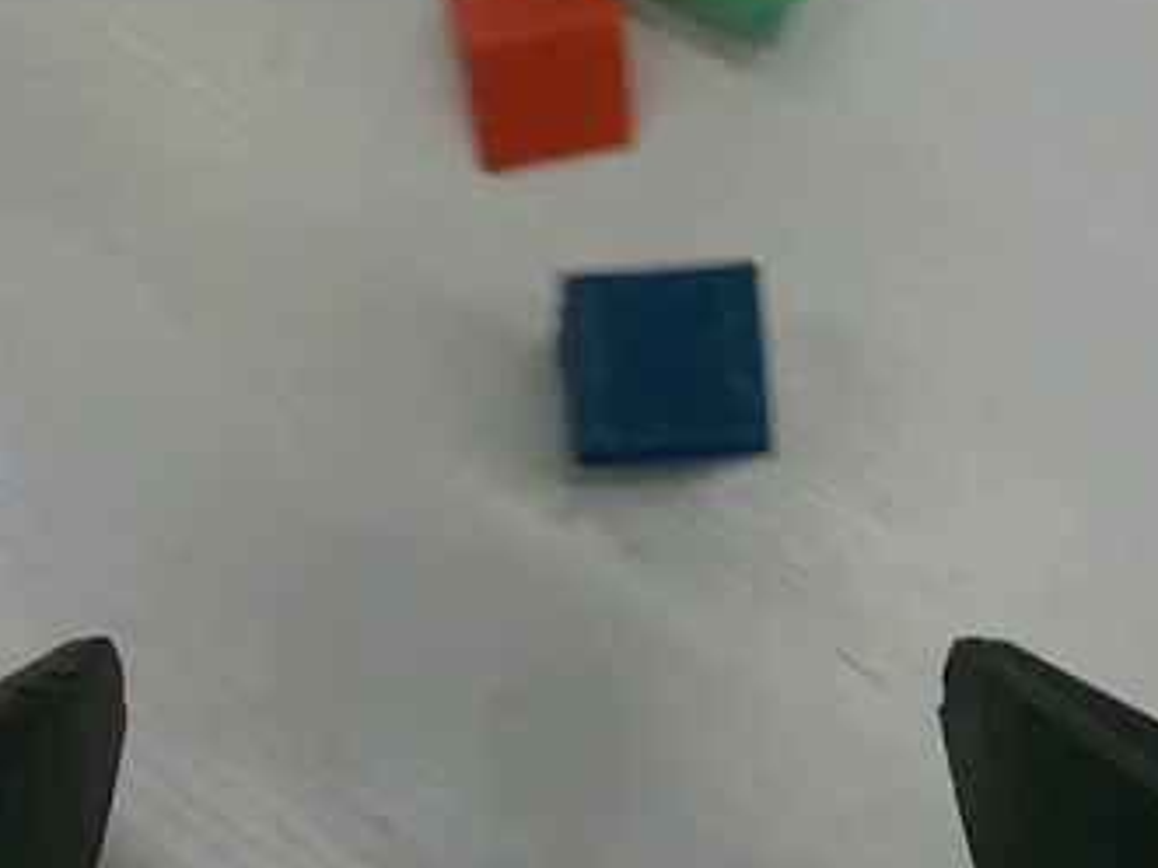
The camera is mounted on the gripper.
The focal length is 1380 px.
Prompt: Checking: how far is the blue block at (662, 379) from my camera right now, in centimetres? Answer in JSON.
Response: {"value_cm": 19.6}

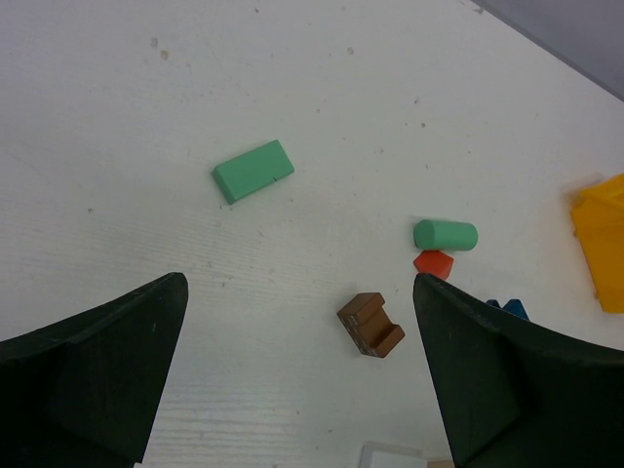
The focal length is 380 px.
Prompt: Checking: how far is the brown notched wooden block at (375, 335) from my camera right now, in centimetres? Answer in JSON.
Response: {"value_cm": 31.1}

